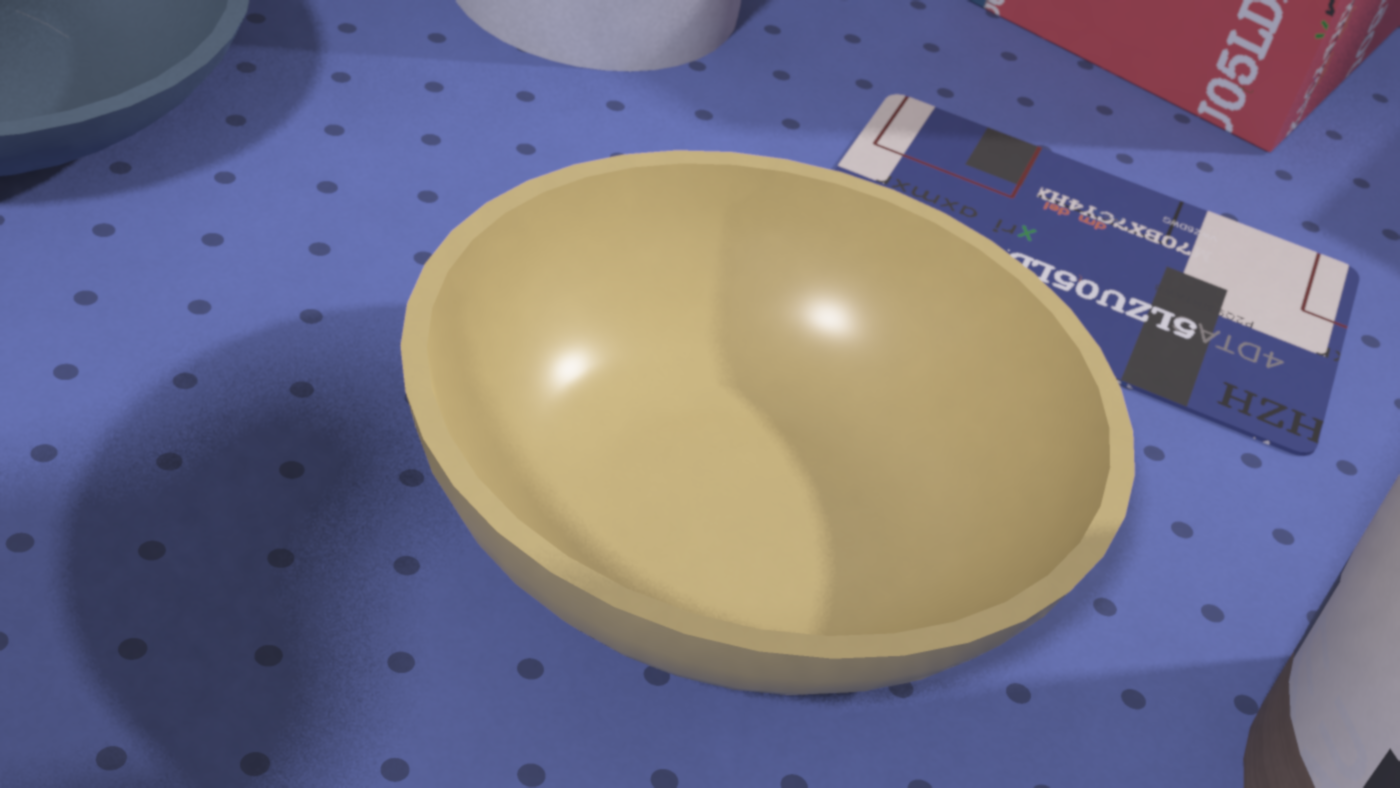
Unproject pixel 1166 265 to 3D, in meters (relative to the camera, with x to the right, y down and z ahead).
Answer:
(0.076, -0.021, 0.299)

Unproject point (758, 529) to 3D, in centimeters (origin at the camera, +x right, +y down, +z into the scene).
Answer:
(0.7, 1.7, 23.4)

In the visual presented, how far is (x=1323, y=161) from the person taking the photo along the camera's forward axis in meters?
0.334

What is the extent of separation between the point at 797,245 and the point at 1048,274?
0.181 feet

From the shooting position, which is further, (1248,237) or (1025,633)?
(1248,237)

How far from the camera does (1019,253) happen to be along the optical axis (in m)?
0.295

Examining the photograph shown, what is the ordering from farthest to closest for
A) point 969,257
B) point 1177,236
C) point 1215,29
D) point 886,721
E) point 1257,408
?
point 1215,29, point 1177,236, point 1257,408, point 969,257, point 886,721

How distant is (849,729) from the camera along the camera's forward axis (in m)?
0.218

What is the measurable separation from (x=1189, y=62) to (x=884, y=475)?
0.130 meters

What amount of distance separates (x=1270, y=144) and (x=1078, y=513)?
139mm

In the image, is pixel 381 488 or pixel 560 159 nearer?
pixel 381 488

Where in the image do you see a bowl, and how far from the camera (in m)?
[763, 419], 0.250 m

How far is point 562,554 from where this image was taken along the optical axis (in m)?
0.193

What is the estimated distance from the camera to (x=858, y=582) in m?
0.230

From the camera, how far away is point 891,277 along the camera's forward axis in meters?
0.254

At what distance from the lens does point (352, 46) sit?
30.7 centimetres

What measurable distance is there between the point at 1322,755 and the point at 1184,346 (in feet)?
0.309

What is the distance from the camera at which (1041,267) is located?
0.960 feet
